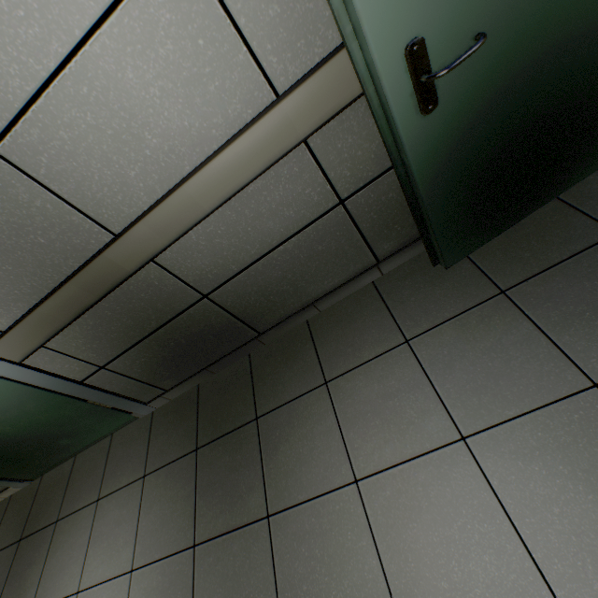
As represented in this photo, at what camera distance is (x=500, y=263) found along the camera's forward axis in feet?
4.95

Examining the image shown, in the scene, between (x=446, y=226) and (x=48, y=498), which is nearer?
(x=446, y=226)

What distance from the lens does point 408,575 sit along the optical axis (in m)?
1.09

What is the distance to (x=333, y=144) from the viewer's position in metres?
1.28

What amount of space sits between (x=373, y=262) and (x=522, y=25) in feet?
3.62

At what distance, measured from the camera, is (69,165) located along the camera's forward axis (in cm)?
113

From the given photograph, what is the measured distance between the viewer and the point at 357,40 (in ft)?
2.94

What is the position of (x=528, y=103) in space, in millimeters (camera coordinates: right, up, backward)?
(862, 735, -1123)

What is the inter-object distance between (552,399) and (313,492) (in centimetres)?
108

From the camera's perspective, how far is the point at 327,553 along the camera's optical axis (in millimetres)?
1266

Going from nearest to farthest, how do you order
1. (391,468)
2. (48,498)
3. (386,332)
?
(391,468) → (386,332) → (48,498)

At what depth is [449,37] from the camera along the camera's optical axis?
910 millimetres

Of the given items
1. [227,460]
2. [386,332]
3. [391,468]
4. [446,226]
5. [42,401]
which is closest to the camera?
[391,468]

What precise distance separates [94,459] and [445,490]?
2.72m

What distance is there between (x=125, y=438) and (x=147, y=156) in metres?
2.26

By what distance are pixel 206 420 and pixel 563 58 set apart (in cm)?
249

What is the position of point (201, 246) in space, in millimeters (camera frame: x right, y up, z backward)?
(-485, 262, -1485)

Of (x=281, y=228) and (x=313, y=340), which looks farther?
(x=313, y=340)

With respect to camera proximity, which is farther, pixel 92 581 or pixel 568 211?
pixel 92 581

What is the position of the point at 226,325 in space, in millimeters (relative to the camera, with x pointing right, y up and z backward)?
(-467, -172, -1928)

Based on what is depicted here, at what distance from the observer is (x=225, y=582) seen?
4.68 feet

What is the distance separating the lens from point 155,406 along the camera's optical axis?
2.39 m

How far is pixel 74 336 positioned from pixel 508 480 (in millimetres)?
2196
